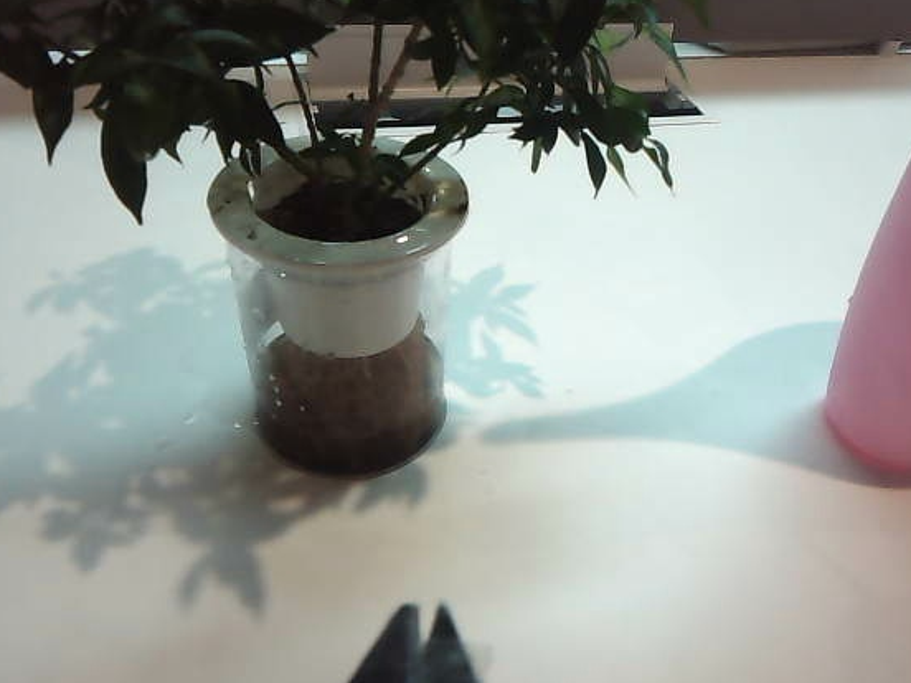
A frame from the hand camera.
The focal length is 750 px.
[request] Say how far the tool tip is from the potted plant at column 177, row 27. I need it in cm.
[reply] 17.3 centimetres
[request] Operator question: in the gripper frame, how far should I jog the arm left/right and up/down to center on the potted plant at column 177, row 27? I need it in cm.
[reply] left by 7.6 centimetres / up by 5.4 centimetres
